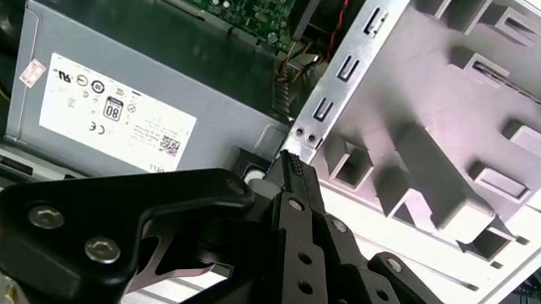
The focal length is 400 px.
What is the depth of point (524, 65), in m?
0.330
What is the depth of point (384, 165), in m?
0.385
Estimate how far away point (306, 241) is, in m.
0.107
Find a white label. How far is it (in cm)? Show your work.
Pixel: (90, 108)
Endpoints: (46, 89), (184, 148)
Apparent span = sqrt((184 - 46)^2 + (148 - 89)^2) = 150 px
Real span: about 7.7 cm
Distance = focal length * real span / apparent span = 400 * 7.7 / 150 = 20.5 cm
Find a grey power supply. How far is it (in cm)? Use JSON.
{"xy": [132, 86], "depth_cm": 20.1}
